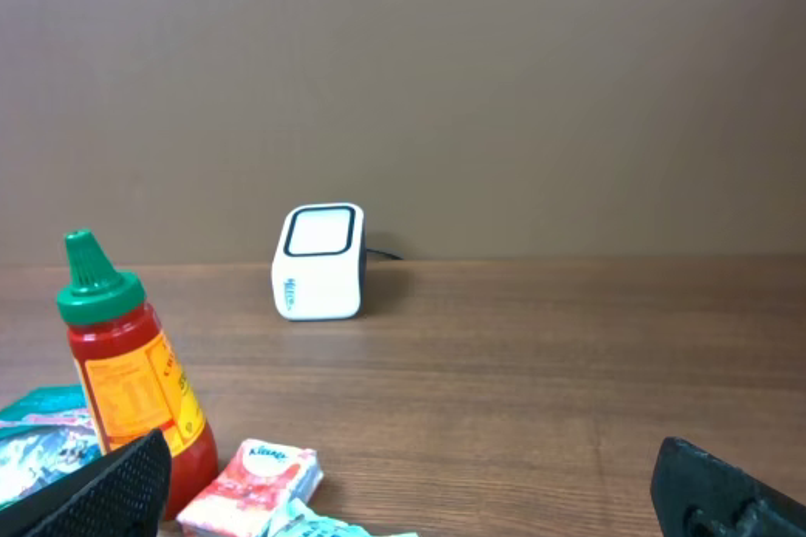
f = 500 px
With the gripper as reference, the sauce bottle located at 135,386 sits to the left.
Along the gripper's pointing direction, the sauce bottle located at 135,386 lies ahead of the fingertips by 14.5 centimeters.
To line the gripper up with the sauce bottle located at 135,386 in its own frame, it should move 14.8 centimeters to the left and 9.3 centimeters down.
